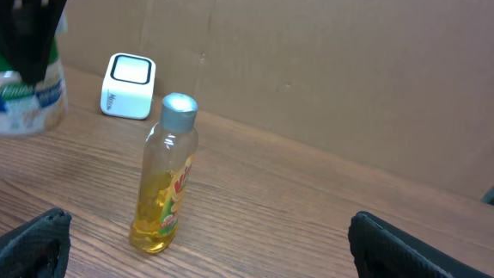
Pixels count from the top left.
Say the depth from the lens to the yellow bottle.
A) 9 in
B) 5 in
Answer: A
